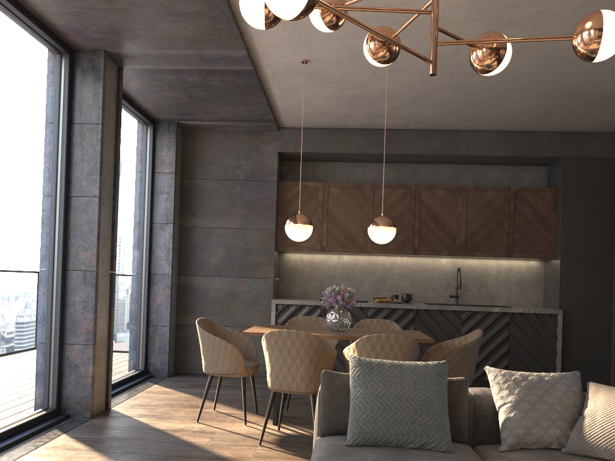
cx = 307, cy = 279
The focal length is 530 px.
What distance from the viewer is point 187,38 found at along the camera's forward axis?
160 inches

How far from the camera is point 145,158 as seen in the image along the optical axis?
6062mm

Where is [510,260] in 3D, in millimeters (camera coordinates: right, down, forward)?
(2594, -233, 6766)

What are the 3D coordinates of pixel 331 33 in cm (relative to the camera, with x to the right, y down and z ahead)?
(18, -186, 401)

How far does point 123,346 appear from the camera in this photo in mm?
5635

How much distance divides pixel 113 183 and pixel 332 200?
279 centimetres

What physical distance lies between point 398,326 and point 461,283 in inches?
79.8

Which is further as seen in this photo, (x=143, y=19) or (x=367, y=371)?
(x=143, y=19)

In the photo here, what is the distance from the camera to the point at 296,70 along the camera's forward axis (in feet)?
15.5

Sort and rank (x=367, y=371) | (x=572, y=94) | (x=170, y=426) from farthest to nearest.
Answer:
(x=572, y=94)
(x=170, y=426)
(x=367, y=371)

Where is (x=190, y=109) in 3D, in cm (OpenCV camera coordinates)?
(-128, -184, 577)

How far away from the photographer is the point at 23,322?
12.6 feet

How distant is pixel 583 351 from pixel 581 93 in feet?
9.62

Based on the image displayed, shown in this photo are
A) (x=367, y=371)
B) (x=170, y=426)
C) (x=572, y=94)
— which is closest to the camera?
(x=367, y=371)

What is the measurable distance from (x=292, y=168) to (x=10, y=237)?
396cm

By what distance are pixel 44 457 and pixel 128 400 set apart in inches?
64.6

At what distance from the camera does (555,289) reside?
6.38 metres

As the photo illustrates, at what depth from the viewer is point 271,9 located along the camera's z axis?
5.61ft

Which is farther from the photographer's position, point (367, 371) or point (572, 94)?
point (572, 94)

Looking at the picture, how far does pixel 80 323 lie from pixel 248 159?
3069mm

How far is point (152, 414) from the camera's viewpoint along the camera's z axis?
178 inches

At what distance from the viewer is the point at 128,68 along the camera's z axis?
4.68 meters

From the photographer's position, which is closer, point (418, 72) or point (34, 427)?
point (34, 427)
